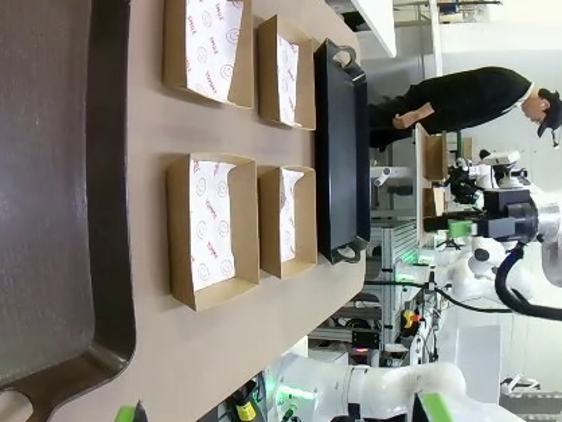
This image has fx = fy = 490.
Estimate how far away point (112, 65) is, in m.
0.325
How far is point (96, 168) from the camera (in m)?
0.334
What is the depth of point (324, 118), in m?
0.781
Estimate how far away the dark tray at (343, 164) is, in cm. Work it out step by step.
Actual span ≈ 41.6 cm
Edges: (340, 46), (344, 259)
Span in the image = √((344 - 340)² + (259 - 46)²) = 213 px
Distance from the camera = focal length × actual span / span in the image = 490 × 41.6 / 213 = 95.7 cm
